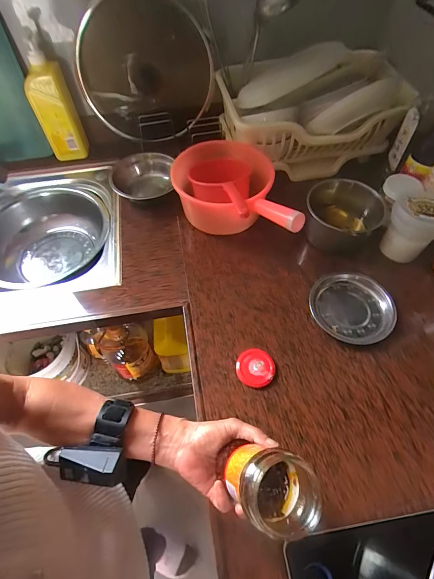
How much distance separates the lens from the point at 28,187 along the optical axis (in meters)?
0.84

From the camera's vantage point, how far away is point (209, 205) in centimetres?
63.9

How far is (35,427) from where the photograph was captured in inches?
14.19

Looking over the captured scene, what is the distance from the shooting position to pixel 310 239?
0.72 meters

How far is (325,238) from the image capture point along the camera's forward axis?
2.332 ft

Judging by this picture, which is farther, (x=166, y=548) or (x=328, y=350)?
(x=166, y=548)

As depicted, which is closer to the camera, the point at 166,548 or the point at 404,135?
the point at 404,135

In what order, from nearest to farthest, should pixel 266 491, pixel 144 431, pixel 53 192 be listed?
pixel 266 491
pixel 144 431
pixel 53 192

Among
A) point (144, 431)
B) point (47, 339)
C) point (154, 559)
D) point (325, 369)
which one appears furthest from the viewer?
point (47, 339)

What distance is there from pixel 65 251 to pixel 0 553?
0.74 meters

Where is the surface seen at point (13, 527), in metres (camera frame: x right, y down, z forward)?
(-0.141, 0.165, 0.226)

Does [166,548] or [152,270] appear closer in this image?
[152,270]

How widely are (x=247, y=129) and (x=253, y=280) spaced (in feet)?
1.11

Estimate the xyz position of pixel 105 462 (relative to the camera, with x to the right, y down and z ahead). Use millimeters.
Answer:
(-115, 177, 333)

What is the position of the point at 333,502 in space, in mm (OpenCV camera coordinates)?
(163, 299, 455)

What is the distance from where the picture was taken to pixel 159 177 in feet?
2.69

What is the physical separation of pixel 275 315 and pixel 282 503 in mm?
342

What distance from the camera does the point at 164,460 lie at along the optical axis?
368 millimetres

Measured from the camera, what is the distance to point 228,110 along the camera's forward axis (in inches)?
35.63

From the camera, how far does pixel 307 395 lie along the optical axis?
20.62 inches

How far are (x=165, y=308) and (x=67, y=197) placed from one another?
0.46 metres

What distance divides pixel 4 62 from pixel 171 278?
56.1cm

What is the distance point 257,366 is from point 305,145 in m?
0.52
